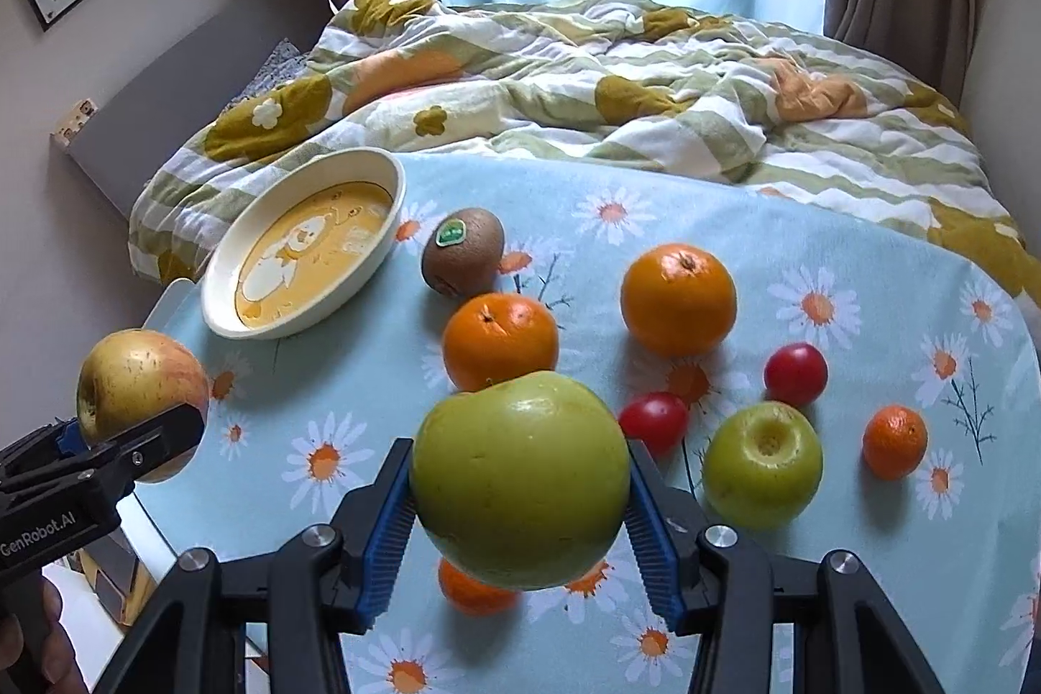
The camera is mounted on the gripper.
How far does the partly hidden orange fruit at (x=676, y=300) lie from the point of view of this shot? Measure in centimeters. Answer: around 19 cm
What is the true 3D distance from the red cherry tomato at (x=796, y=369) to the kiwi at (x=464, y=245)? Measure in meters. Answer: around 0.19 m
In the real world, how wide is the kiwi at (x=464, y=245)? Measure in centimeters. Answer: around 4 cm
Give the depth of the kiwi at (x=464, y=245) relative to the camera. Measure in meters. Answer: around 0.25 m
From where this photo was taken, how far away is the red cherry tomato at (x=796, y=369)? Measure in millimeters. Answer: around 177 mm
